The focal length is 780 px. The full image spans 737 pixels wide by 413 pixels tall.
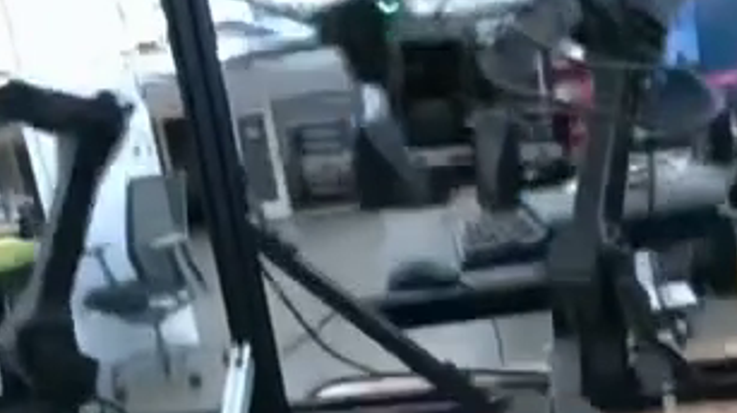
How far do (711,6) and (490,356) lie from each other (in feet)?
1.825

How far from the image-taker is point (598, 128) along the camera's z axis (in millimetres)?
745

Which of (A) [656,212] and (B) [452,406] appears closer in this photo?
(B) [452,406]

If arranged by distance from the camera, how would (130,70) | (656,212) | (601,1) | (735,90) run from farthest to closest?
(130,70)
(656,212)
(735,90)
(601,1)

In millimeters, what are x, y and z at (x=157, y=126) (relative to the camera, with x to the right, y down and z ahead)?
(-1003, -376, 4049)

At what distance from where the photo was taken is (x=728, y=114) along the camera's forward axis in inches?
39.80

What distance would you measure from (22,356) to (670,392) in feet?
2.118

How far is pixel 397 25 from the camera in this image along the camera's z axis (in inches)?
20.92

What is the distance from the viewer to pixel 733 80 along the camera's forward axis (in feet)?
3.246

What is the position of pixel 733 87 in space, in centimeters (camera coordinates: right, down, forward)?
(47.9, -15.8, 99.2)

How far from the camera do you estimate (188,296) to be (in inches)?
151.43

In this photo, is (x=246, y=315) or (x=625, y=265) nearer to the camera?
(x=625, y=265)

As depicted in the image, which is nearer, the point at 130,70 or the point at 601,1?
the point at 601,1

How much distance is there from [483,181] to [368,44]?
0.123m

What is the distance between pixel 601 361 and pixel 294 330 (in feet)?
1.080

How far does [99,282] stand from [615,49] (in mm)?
3412

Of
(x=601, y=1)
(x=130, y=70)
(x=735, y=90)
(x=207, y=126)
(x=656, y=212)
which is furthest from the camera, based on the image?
(x=130, y=70)

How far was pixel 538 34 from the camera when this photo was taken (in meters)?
0.678

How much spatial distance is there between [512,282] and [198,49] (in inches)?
21.42

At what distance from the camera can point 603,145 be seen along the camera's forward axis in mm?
741

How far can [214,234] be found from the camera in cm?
81.6

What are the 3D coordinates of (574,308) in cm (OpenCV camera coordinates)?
(20.6, 10.1, 75.4)

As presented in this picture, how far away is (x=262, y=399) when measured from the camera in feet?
2.697
